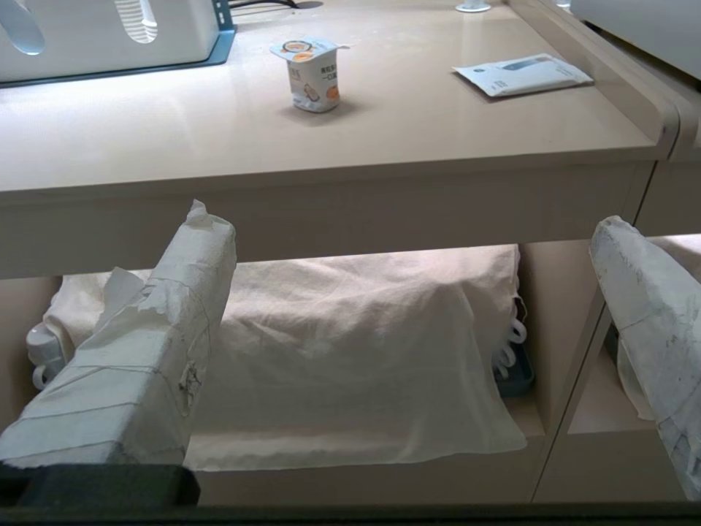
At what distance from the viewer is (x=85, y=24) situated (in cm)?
60.4

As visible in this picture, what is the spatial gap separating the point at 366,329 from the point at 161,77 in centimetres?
43.7

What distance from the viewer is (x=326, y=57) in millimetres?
459

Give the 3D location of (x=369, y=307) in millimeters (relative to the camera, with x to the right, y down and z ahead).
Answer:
(29, 65, 704)

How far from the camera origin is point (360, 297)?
28.07 inches

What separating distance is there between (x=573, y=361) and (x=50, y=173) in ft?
2.043

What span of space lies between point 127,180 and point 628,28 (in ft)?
1.902

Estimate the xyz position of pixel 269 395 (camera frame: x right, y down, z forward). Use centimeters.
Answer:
(-12.7, 20.9, 75.4)

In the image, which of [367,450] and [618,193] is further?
[367,450]

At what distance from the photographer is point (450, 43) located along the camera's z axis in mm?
635

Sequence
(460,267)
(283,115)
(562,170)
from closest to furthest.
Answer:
(562,170)
(283,115)
(460,267)

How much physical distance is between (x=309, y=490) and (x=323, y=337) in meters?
0.293

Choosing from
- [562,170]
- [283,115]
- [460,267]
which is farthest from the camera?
[460,267]

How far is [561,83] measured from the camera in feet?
1.578

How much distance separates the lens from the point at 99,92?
0.595m

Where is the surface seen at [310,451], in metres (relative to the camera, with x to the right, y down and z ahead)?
(-0.061, 0.294, 0.742)

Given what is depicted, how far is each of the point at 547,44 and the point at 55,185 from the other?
58.3cm

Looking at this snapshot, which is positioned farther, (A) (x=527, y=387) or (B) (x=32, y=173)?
(A) (x=527, y=387)

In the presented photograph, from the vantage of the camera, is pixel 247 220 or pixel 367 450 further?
pixel 367 450

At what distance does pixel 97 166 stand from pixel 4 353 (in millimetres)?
461

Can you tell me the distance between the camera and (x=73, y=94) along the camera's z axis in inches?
23.34

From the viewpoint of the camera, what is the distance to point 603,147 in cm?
38.5

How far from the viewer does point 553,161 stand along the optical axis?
0.393 metres
